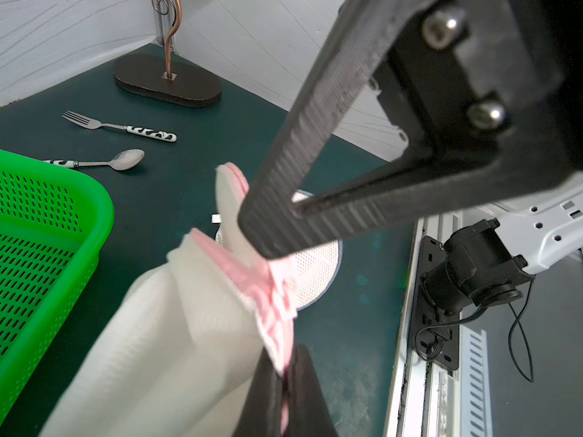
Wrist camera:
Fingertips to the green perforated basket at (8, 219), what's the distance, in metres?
0.419 metres.
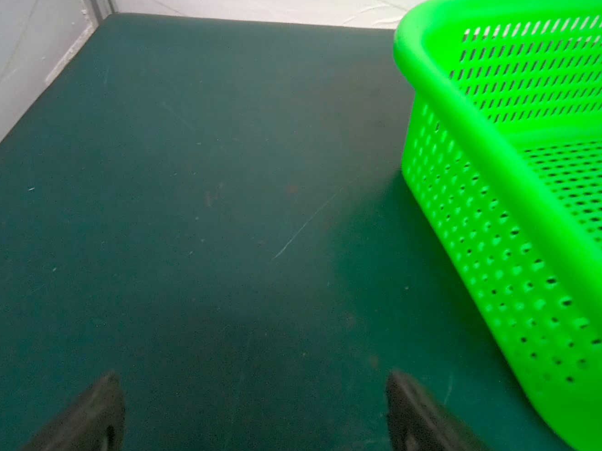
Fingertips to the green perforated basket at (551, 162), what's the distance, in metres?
0.280 metres.
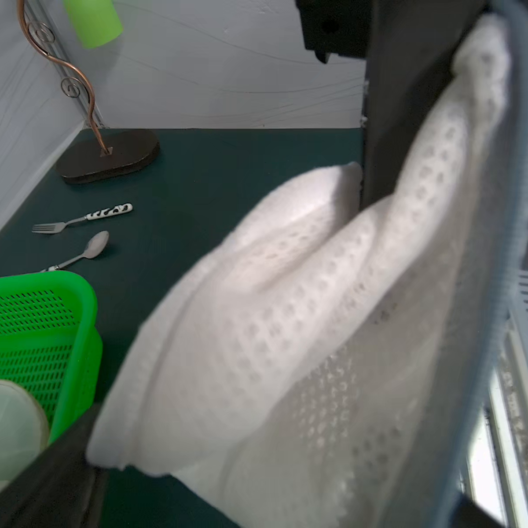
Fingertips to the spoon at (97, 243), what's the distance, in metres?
0.450 metres.
